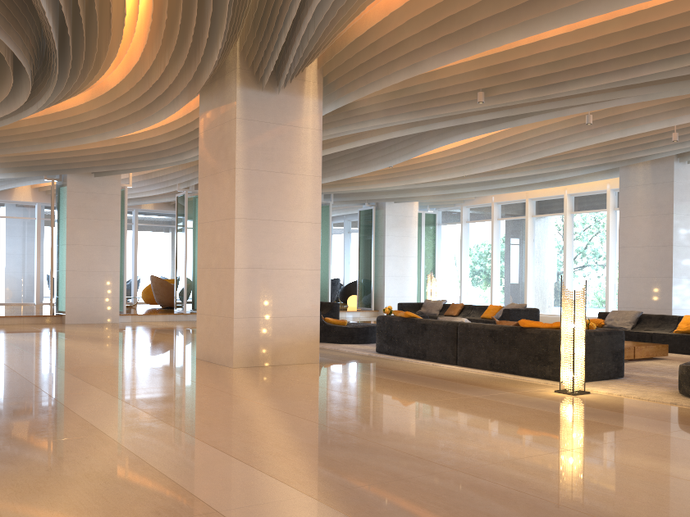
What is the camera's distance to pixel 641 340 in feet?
39.3

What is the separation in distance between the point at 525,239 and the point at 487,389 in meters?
13.7

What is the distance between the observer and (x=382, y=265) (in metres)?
22.2

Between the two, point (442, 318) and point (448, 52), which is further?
point (442, 318)

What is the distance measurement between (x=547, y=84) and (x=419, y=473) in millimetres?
6336

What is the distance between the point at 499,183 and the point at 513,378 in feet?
34.6

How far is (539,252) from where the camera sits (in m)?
20.4

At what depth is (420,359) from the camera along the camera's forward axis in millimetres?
10059

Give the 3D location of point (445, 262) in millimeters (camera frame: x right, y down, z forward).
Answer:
(3289, 137, 23852)

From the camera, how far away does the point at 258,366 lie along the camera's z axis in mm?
9246

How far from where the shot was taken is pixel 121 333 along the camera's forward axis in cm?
1461

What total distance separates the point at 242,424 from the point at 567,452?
2386mm

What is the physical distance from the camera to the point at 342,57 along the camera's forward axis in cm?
917

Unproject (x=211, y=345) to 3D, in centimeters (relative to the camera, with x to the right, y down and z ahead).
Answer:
(-177, 116, 966)

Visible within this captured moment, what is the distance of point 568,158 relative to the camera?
14.9 m

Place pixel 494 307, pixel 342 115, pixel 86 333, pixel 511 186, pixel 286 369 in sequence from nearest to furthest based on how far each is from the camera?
pixel 286 369
pixel 342 115
pixel 86 333
pixel 494 307
pixel 511 186

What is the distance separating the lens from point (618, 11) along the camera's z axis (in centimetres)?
766

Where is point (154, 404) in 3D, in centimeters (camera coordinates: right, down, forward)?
(-168, 129, 640)

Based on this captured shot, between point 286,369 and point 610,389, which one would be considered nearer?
point 610,389

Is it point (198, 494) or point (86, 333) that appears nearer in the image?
point (198, 494)

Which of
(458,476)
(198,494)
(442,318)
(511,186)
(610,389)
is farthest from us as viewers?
(511,186)

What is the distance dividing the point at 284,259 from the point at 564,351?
12.5 feet

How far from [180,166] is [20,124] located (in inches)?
191
